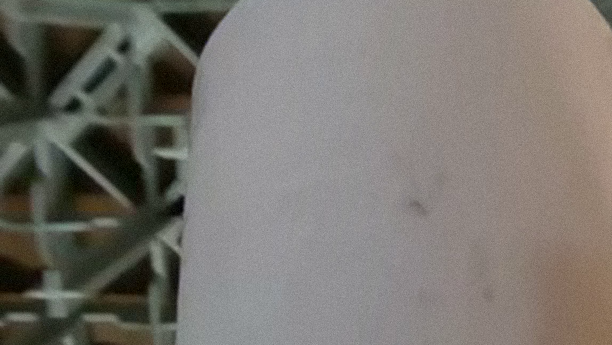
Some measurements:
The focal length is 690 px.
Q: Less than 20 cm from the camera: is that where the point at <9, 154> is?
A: No
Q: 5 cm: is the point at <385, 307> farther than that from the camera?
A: Yes
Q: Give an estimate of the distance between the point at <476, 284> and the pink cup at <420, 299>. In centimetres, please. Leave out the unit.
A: 0.6
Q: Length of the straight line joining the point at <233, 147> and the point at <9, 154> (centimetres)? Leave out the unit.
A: 19.5
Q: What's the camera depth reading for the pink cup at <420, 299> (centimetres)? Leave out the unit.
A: 6.8
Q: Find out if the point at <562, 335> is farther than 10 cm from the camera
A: No
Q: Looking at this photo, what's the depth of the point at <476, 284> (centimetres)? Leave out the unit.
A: 6.8
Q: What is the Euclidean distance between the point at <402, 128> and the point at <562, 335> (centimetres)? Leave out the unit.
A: 2.8
